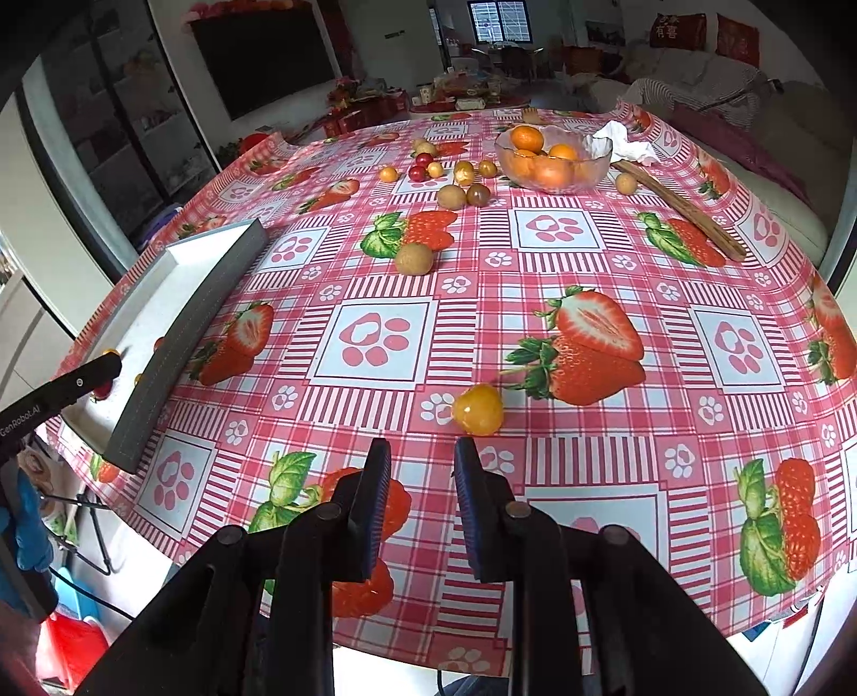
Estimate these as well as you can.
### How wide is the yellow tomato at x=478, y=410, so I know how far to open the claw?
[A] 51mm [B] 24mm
[B] 24mm

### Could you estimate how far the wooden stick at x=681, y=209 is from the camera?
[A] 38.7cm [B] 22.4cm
[B] 22.4cm

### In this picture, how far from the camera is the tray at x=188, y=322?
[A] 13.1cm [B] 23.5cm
[B] 23.5cm

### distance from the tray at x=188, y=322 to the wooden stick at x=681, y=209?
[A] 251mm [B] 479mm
[B] 479mm

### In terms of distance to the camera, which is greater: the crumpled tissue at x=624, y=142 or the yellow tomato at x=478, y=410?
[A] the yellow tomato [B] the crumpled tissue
[B] the crumpled tissue

